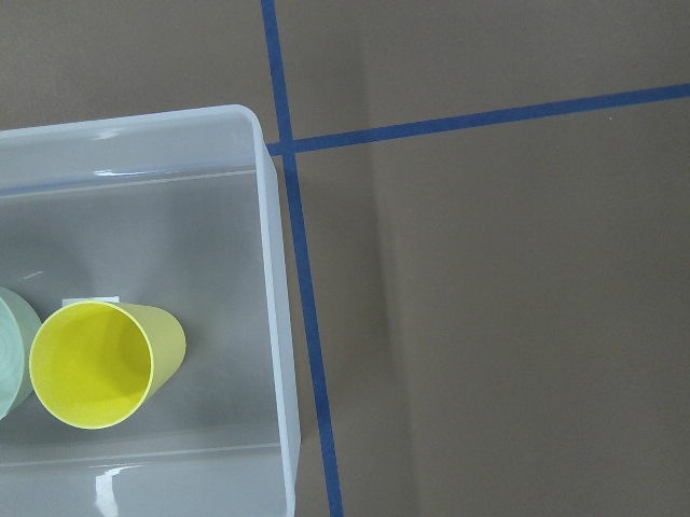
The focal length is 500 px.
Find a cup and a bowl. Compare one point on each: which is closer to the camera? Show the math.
Cup: at (92, 363), depth ≈ 34.8 cm
Bowl: at (9, 347), depth ≈ 38.5 cm
Comparison: 34.8 < 38.5
Closer: cup
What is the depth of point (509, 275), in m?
0.371
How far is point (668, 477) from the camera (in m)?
0.364
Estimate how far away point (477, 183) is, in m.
0.372
